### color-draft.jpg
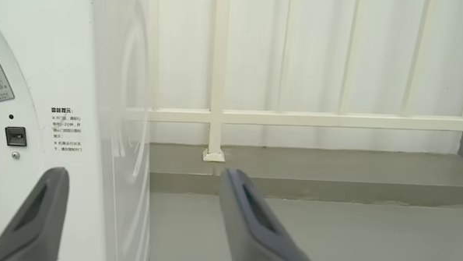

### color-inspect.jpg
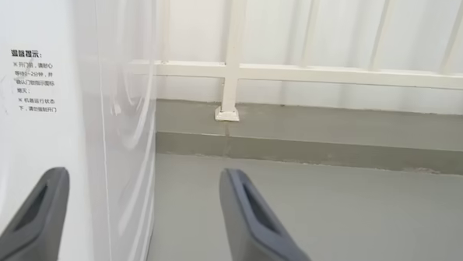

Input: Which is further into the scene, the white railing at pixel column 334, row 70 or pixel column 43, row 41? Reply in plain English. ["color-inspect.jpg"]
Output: Of the white railing at pixel column 334, row 70 and pixel column 43, row 41, the more distant from the viewpoint is the white railing at pixel column 334, row 70.
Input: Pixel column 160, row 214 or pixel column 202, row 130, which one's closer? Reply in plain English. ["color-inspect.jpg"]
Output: In the depth comparison of pixel column 202, row 130 and pixel column 160, row 214, the closer one is pixel column 160, row 214.
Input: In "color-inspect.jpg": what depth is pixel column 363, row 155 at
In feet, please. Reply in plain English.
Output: The estimated depth of pixel column 363, row 155 from the camera is 3.6 ft.
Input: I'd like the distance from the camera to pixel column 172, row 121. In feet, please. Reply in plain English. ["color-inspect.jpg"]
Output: From the look of it, pixel column 172, row 121 is 3.6 ft from the camera.
